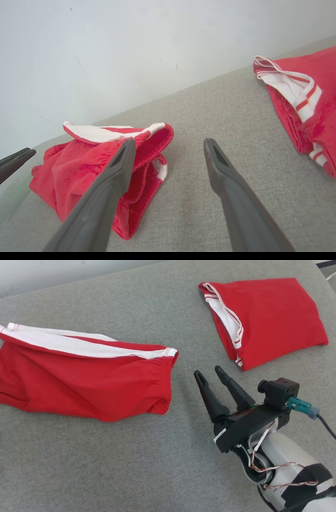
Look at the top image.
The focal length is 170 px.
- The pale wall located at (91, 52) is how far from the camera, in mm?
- about 473 millimeters
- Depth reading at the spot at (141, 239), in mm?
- about 153 millimeters
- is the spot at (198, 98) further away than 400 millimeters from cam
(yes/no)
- no
